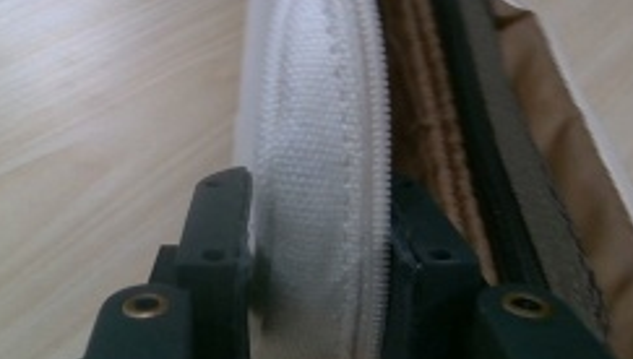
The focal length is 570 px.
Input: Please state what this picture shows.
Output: The picture shows a dark two-fingered gripper positioned around a fabric item with a zipper, above a pale wood-grain surface.
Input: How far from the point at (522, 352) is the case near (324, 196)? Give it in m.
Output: 0.036 m.
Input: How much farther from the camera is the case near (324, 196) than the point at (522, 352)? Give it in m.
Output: 0.023 m.
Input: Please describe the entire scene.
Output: Two dark gripper fingers extend from the bottom of the view, on either side of a white fabric item with a zipper. To the right of it are brown, black and grey fabric items. The surface beneath has a light wood-grain appearance.
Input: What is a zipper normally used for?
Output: A zipper is normally used to fasten and unfasten the edges of an opening.
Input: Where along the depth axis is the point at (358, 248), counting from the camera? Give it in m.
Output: 0.085 m.
